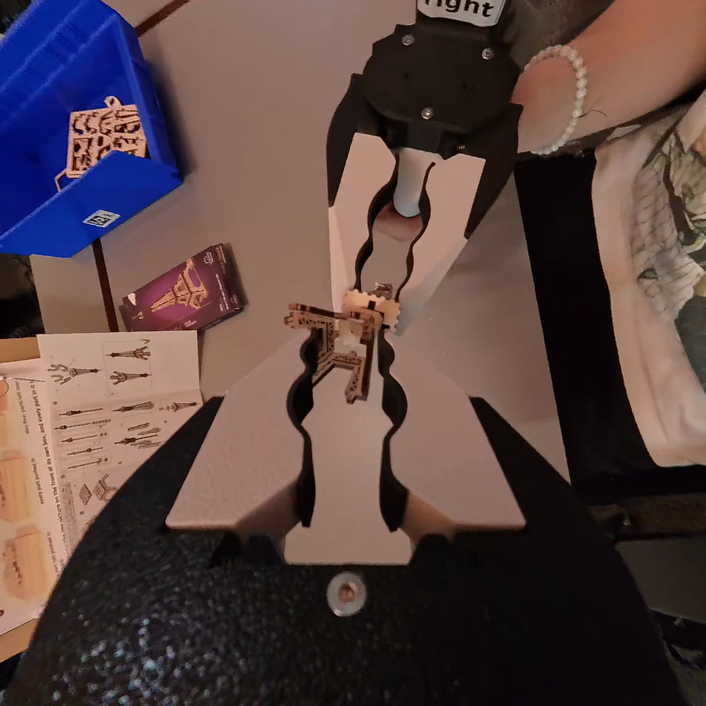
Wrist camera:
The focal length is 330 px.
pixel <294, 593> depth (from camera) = 0.048 meters.
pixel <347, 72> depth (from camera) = 0.391 meters.
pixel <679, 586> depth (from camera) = 0.326 meters.
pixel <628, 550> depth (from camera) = 0.345 meters.
